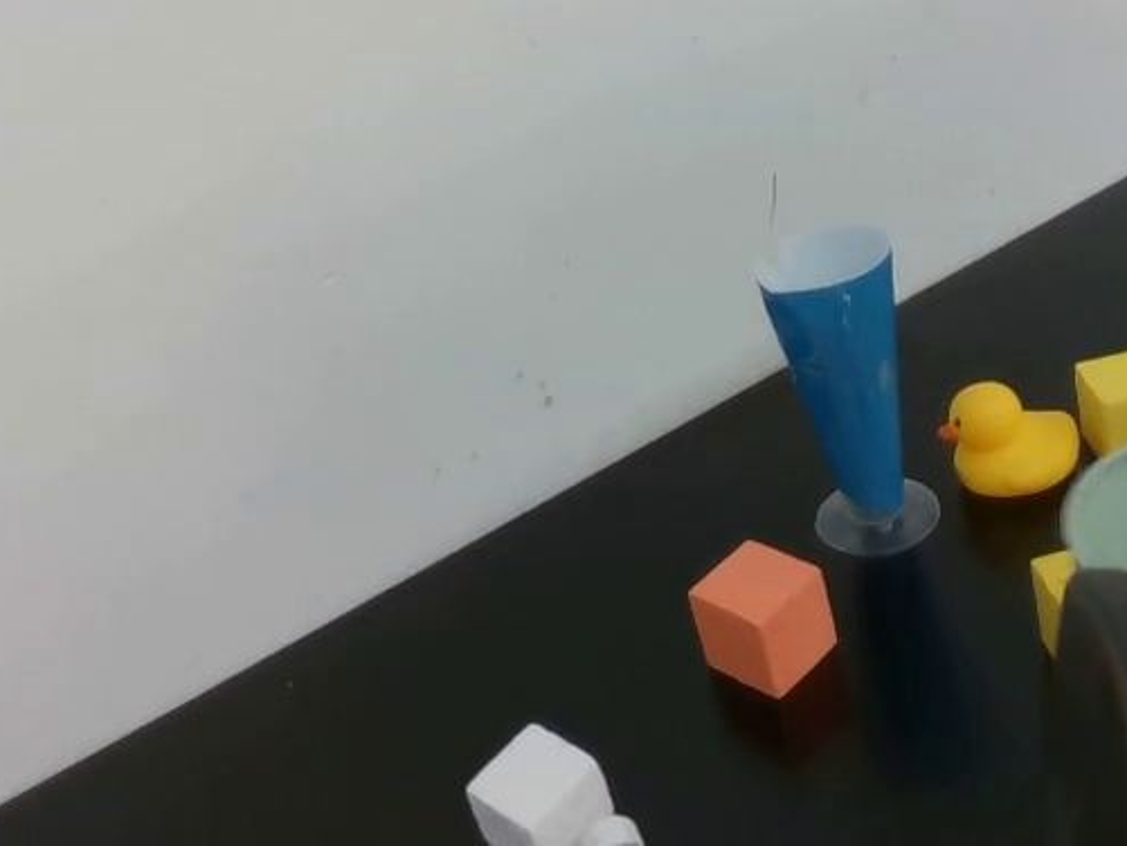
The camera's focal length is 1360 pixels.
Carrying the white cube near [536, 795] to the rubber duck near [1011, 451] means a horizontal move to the right in the frame.
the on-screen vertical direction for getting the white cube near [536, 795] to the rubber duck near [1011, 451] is up
